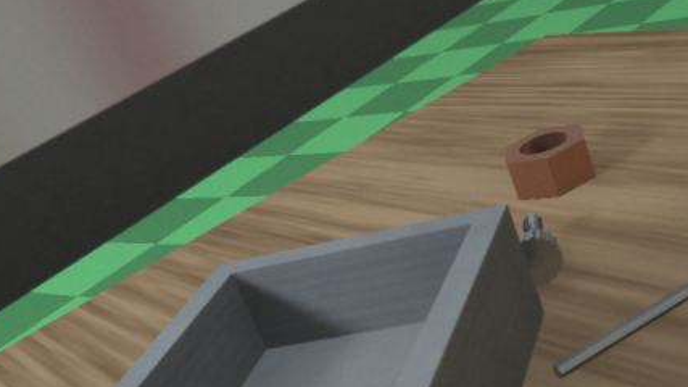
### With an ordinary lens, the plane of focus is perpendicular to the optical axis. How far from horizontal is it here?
72°.

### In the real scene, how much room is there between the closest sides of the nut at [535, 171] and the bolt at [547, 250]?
3 cm.

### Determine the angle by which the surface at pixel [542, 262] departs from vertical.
0°.

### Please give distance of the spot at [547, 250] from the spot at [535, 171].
6 cm.

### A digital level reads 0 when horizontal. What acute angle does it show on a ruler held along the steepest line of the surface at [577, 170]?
90°.

